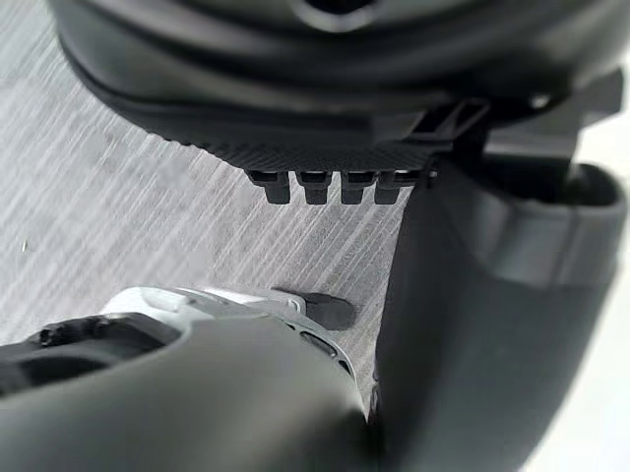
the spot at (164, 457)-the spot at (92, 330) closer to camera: spot at (164, 457)
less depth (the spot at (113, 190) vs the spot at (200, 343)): spot at (200, 343)
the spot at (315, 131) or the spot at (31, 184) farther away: spot at (31, 184)
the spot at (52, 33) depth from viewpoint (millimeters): 644
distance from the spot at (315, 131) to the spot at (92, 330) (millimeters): 70
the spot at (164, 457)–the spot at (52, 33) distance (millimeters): 991
